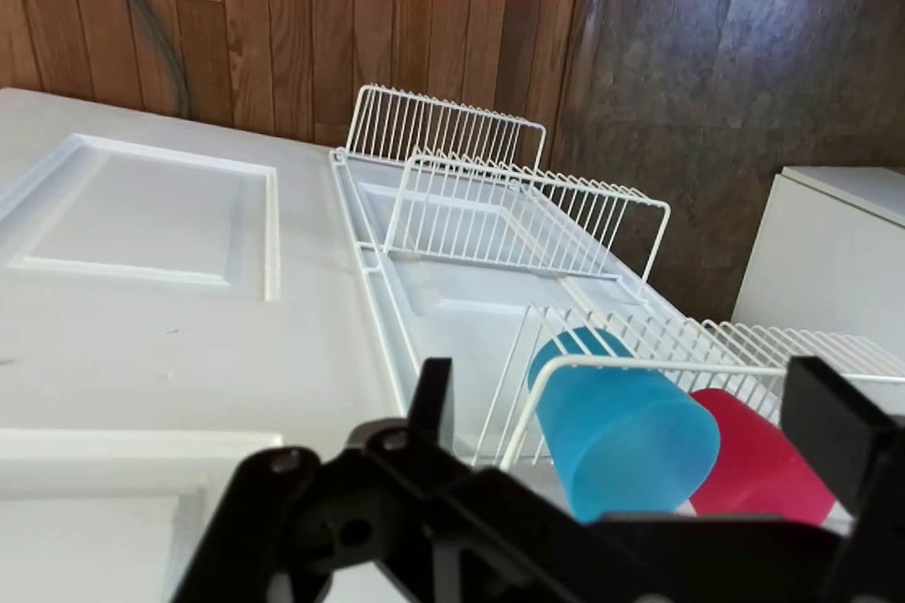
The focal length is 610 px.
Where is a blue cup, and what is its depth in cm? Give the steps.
Position in the image: (633, 436)
Edges: (549, 447), (718, 427)
Apparent size = sqrt((718 - 549)**2 + (447 - 427)**2) = 170 px
Actual size ~ 7.9 cm
Depth = focal length * actual size / apparent size = 610 * 7.9 / 170 = 28.3 cm
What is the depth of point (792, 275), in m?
1.197
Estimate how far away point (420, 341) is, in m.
0.494
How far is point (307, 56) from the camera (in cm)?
91.5
